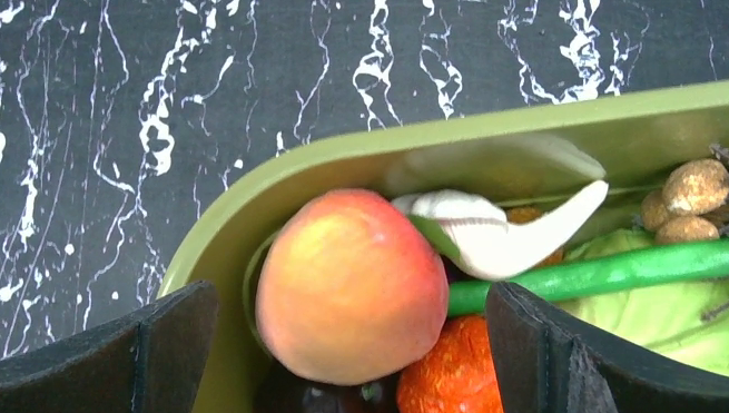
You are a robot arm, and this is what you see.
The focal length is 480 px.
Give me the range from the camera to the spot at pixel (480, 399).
0.191 m.

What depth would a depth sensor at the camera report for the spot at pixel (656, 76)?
Somewhere near 0.318 m.

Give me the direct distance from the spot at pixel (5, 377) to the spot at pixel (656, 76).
Roughly 0.367 m in a straight line.

